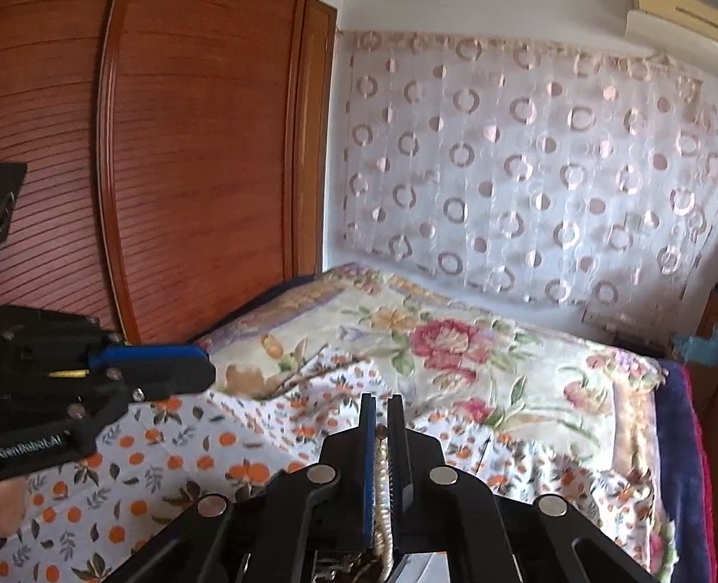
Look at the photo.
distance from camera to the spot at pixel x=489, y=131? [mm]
1663
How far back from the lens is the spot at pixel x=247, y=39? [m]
0.872
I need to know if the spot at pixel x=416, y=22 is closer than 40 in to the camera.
Nope.
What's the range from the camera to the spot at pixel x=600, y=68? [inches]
47.3
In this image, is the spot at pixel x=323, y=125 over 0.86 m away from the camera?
Yep.
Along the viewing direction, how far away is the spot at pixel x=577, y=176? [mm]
1491
